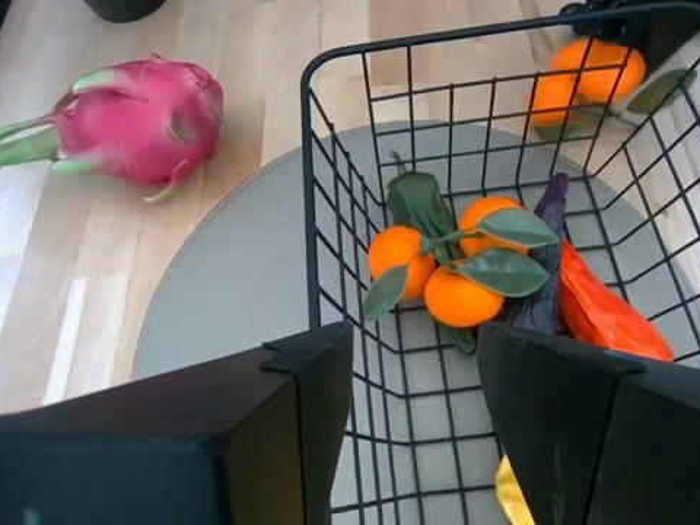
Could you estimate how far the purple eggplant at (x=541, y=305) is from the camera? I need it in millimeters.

271 mm

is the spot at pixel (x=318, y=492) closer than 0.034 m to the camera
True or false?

false

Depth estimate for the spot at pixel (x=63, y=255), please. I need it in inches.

16.1 in

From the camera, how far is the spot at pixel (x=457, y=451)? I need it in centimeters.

29.3 cm

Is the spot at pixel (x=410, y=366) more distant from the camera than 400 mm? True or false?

false

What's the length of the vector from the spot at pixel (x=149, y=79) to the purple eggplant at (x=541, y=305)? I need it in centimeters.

31.5 cm

